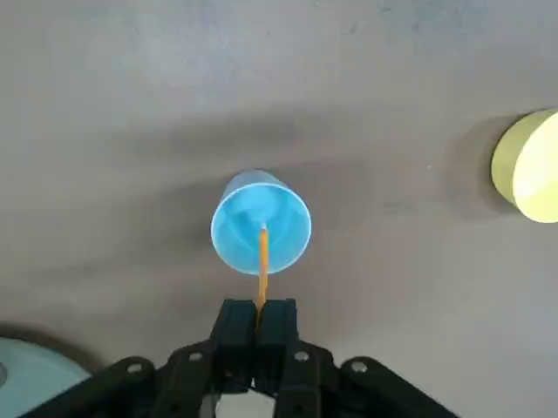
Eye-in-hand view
point (460, 159) distance to camera = 13.9in
point (362, 226) distance to camera = 14.3in
depth of point (519, 85) = 13.2in
camera-nearest of point (92, 326) and point (108, 148) = point (108, 148)
estimated depth of point (400, 105) = 12.7in
sensor-to-point (332, 218) distance = 13.9in
